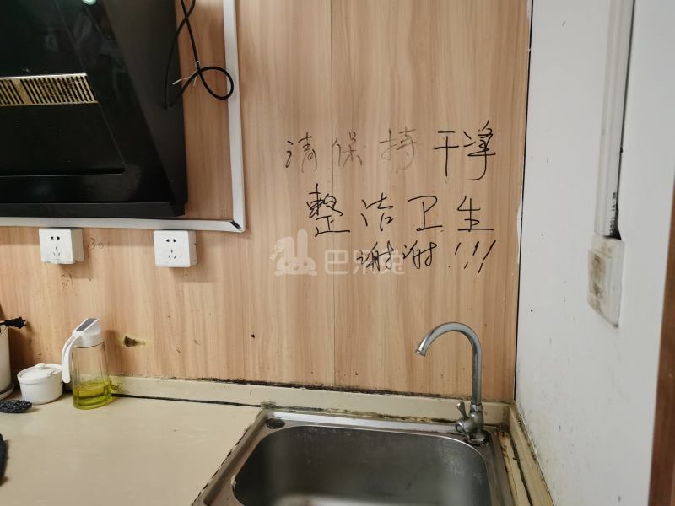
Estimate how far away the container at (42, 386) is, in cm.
133.1
